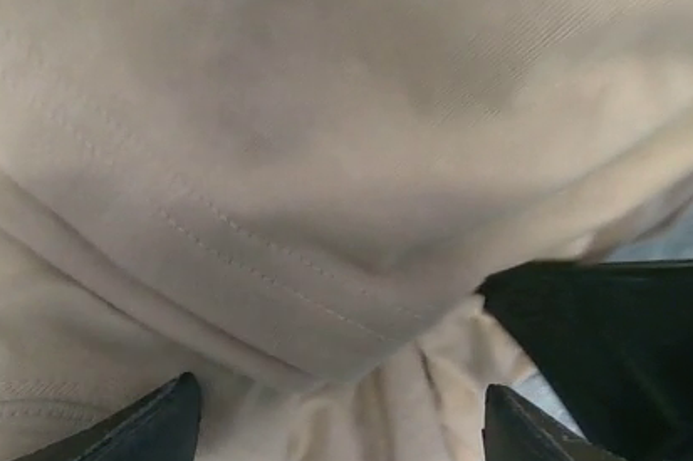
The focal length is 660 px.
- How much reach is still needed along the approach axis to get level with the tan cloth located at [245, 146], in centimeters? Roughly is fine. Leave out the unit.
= 2
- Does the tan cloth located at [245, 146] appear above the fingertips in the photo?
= yes
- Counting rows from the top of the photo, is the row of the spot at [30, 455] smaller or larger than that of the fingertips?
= larger
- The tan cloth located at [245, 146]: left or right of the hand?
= left
